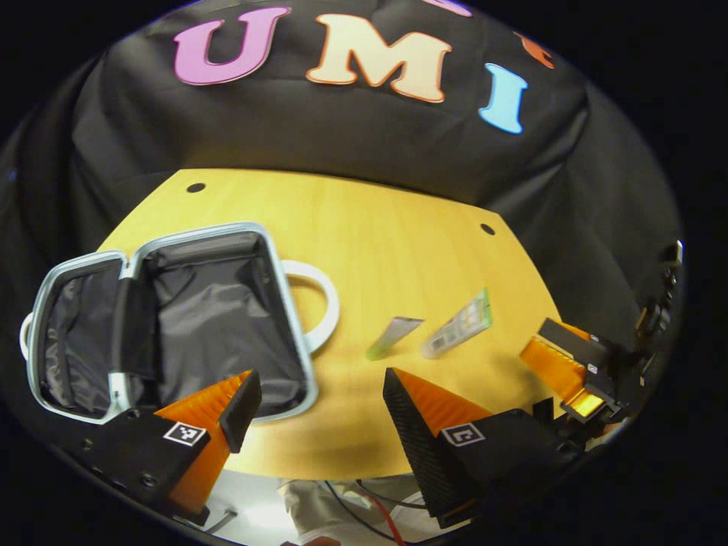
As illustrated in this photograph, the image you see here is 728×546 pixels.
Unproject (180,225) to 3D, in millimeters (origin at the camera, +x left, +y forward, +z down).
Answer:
(390, 406, -122)

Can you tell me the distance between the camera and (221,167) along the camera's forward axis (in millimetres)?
578

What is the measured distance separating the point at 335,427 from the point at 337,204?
1.756 feet

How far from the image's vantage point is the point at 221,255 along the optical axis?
345 mm

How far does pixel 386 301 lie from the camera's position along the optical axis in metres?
0.411

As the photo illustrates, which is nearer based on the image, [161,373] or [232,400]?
[232,400]

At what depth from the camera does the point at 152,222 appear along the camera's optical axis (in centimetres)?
38.7

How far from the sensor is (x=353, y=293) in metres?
0.405

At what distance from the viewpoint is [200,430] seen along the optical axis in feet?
0.172

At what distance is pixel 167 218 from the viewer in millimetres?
409

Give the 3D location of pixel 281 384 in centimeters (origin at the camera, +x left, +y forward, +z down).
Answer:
(9.6, 25.5, 15.5)

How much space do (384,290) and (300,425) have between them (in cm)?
28.1

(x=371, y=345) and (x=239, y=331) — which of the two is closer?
(x=239, y=331)

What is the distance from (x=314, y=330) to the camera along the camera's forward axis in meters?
0.287

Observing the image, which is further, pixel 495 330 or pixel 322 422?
pixel 495 330

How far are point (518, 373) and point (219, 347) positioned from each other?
0.521m

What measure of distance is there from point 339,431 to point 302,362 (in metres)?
0.120

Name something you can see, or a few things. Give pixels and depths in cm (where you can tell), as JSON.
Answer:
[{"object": "green cap", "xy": [374, 353], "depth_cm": 31.4}, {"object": "pale blue hard-shell suitcase", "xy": [295, 333], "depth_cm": 25.9}, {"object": "white loop handle", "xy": [325, 304]}]
